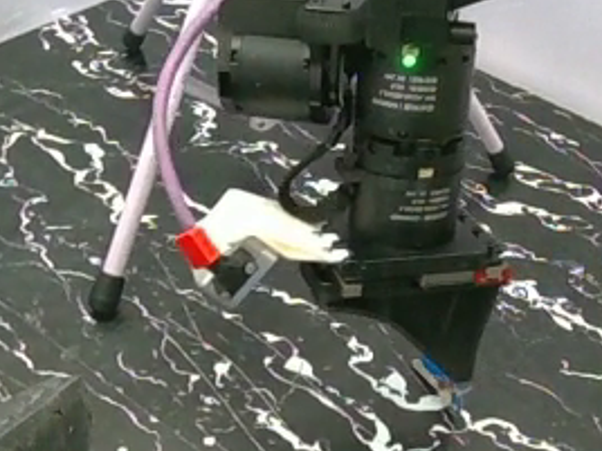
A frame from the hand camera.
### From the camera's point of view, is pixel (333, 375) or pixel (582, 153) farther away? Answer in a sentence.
Pixel (582, 153) is further.

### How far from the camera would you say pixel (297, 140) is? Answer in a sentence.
It's roughly 75 cm from the lens.

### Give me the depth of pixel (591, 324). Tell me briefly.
Roughly 61 cm.

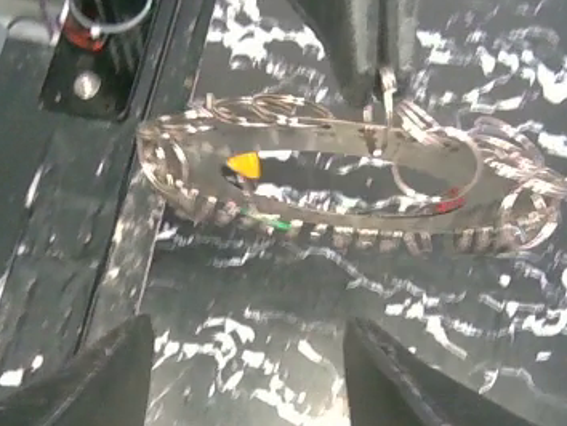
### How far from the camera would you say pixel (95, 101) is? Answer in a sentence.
It's roughly 49 cm from the lens.

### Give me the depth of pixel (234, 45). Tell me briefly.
Roughly 51 cm.

